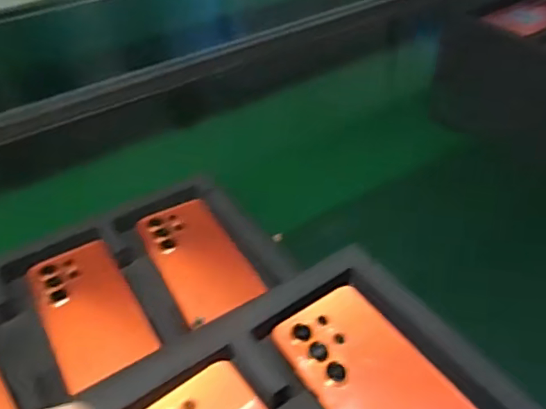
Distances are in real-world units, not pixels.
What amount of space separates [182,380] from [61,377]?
135mm

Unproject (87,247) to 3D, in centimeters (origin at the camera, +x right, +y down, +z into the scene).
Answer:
(-19.4, 4.5, 55.6)

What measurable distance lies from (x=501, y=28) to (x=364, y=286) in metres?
0.495

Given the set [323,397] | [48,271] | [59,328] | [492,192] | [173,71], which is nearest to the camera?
[323,397]

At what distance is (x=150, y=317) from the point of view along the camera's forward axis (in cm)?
48.3

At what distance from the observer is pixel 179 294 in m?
0.502

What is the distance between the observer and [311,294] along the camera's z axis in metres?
0.414

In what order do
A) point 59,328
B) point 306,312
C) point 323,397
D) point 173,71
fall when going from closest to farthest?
1. point 323,397
2. point 306,312
3. point 59,328
4. point 173,71

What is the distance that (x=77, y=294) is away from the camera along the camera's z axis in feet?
1.671

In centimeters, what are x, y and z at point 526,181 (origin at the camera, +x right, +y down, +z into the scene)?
(40.1, -3.7, 81.2)

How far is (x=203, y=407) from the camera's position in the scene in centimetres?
35.2

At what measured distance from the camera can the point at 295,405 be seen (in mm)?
358

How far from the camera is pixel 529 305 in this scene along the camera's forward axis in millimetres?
817

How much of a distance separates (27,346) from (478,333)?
1.321 ft

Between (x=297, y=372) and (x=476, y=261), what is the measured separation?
24.42 inches

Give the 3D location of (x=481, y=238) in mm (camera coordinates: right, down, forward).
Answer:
(358, 59, 882)

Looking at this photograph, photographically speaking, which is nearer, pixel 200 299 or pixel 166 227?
pixel 200 299

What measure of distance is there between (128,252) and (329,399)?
27.4cm

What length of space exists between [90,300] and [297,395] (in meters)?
0.242

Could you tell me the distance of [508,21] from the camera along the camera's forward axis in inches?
28.41

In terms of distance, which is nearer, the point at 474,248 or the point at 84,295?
the point at 84,295

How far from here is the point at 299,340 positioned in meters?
0.389

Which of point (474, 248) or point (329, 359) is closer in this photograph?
point (329, 359)
